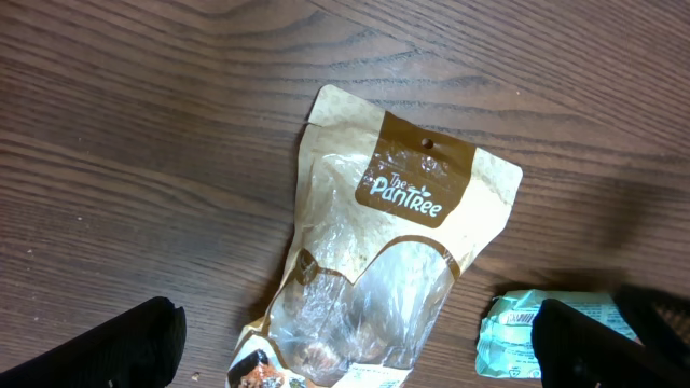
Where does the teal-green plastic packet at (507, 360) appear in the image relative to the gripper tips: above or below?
The teal-green plastic packet at (507, 360) appears below the gripper tips in the image.
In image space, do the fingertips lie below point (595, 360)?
No.
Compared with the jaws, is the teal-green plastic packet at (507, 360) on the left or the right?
Pretty sure it's right.
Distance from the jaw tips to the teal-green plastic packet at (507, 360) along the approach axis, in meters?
It's 0.118m.
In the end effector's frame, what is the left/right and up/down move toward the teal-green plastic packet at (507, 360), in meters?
It's 0.127m to the right and 0.165m down.
